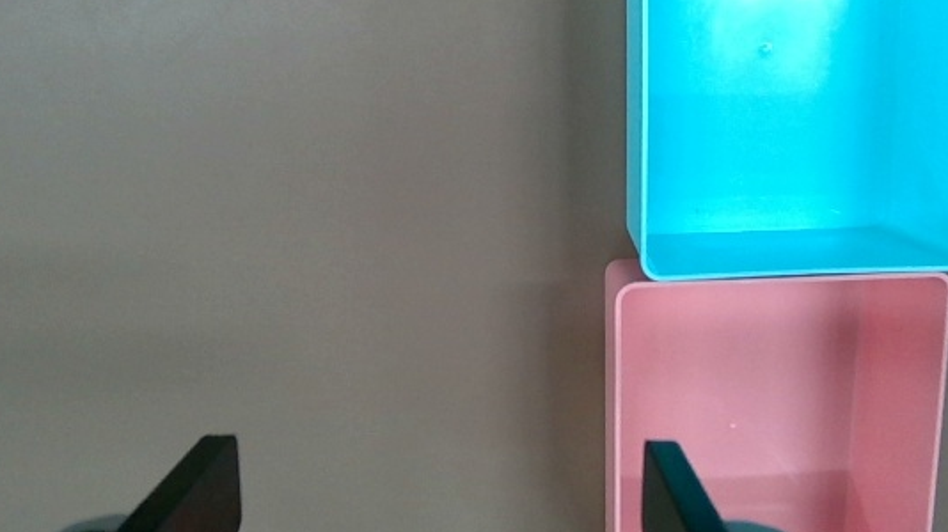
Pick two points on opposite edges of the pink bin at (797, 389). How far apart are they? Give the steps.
Physical span ≈ 25.2 cm
Opposite edges: (608, 443), (938, 443)
Apparent span = 938 − 608 = 330 px
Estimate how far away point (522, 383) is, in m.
0.594
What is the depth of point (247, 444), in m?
0.602
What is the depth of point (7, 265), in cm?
57.5
